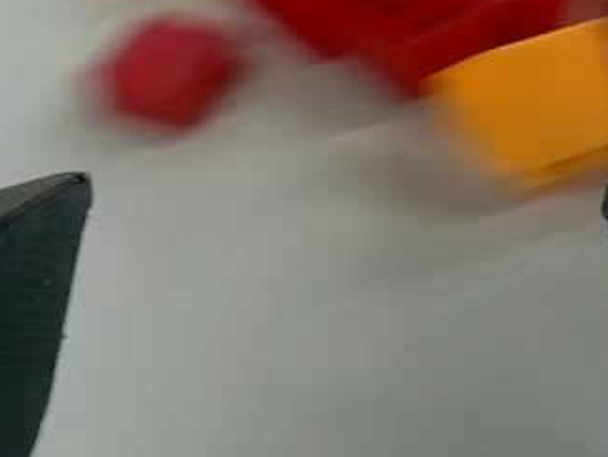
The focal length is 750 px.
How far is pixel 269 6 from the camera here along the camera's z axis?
8.65 inches

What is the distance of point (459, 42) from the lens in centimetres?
18.2

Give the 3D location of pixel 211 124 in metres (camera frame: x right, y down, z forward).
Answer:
(-0.024, -0.027, 0.192)

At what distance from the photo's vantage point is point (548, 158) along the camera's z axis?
163mm

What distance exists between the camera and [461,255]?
0.154 meters

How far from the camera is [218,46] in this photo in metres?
0.204

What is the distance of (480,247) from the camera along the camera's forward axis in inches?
6.08

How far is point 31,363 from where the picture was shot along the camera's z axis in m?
0.079

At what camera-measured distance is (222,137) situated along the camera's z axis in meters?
0.188

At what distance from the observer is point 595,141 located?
16.0 centimetres

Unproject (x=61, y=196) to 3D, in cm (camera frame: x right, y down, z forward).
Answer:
(-2.9, -0.4, 8.9)

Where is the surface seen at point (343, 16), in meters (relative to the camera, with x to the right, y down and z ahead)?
(0.011, -0.058, 0.200)
